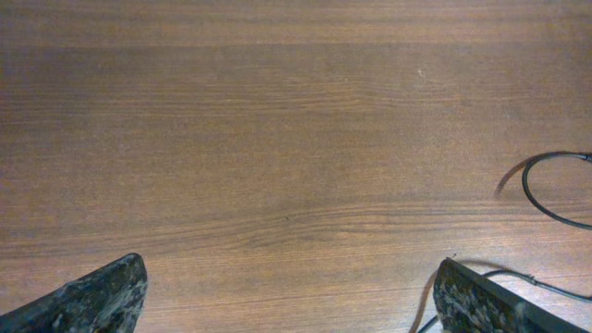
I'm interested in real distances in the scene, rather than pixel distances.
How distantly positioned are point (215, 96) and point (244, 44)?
0.289ft

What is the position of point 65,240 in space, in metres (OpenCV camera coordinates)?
(-0.269, 0.085, 0.345)

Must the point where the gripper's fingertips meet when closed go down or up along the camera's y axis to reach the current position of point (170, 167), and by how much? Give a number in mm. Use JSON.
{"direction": "up", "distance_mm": 33}

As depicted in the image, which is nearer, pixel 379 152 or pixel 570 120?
pixel 379 152

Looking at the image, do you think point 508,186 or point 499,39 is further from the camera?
point 499,39

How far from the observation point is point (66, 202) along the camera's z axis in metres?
0.354

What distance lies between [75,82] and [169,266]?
27.0 centimetres

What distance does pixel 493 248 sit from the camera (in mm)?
387

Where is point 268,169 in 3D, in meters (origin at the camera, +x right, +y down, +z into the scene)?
(-0.036, 0.003, 0.384)

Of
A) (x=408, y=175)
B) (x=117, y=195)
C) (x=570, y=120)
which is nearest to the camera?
(x=117, y=195)

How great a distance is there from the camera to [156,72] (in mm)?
401

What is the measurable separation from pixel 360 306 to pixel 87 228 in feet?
1.102

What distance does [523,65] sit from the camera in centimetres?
45.4

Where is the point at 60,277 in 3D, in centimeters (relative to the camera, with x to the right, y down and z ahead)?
(-26.7, 12.6, 33.6)

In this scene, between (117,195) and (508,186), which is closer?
(117,195)

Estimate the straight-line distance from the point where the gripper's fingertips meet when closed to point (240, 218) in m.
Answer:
0.282

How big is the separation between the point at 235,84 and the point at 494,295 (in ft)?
1.269

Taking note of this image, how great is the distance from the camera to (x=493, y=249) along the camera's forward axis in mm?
387

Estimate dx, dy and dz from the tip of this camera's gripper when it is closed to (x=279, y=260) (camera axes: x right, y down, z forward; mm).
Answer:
(-19, 78, 266)

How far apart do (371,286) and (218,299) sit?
182 mm

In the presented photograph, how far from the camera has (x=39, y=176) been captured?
35.9cm

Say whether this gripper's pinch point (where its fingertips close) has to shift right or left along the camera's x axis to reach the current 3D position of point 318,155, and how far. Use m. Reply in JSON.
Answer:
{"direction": "right", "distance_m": 0.030}

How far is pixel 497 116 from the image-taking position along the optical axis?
43.0 cm

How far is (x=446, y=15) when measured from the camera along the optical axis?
462 millimetres

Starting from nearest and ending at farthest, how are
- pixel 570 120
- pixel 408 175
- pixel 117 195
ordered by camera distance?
pixel 117 195, pixel 408 175, pixel 570 120

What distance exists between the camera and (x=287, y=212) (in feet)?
1.228

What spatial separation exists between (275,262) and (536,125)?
0.419m
